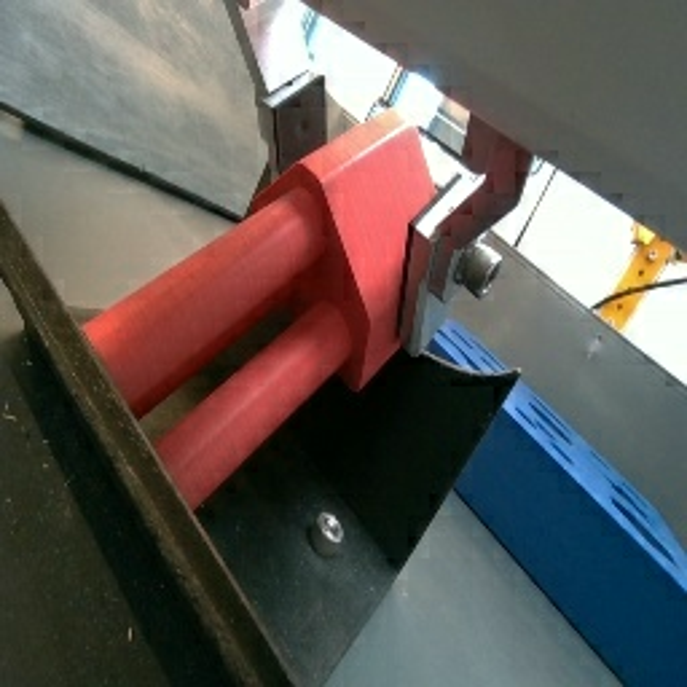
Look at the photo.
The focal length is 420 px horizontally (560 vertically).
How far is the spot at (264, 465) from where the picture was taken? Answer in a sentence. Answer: The camera is separated from the spot at (264, 465) by 146 millimeters.
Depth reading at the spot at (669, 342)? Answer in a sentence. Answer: From the lens, the spot at (669, 342) is about 2206 millimeters away.
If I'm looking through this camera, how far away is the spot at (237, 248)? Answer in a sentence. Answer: The spot at (237, 248) is at a depth of 97 millimeters.
